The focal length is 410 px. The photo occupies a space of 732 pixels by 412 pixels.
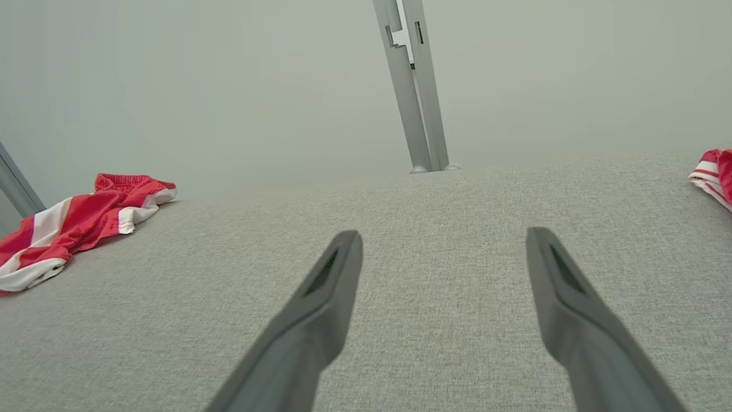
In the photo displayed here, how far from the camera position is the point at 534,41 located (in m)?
0.632

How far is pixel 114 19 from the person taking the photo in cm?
83.0

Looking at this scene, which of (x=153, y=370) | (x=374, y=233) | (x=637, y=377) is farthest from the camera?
(x=374, y=233)

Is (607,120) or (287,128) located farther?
(287,128)

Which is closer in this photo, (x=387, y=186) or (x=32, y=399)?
(x=32, y=399)

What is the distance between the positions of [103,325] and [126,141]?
71.6 centimetres

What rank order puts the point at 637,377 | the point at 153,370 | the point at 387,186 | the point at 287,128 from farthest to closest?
1. the point at 287,128
2. the point at 387,186
3. the point at 153,370
4. the point at 637,377

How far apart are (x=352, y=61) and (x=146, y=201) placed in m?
0.398

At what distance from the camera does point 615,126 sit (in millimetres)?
658

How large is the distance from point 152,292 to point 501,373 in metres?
0.311

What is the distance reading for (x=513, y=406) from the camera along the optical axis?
0.198m

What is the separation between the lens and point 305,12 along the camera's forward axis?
728 millimetres

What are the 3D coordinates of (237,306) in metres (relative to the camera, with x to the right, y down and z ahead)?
(-0.096, 0.078, 0.331)

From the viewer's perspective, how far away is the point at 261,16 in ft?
2.467

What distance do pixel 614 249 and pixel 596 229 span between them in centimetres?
2.8

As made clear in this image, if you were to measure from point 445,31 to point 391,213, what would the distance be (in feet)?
1.354

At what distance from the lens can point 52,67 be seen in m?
0.920

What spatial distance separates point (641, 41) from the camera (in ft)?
1.920

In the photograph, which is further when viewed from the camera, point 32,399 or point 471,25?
point 471,25

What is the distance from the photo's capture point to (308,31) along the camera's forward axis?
74.2 centimetres

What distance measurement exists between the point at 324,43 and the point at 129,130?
0.494 m

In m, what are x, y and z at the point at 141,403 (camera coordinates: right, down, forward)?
(-0.141, 0.125, 0.278)

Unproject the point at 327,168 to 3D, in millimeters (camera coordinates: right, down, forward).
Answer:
(-76, -78, 871)
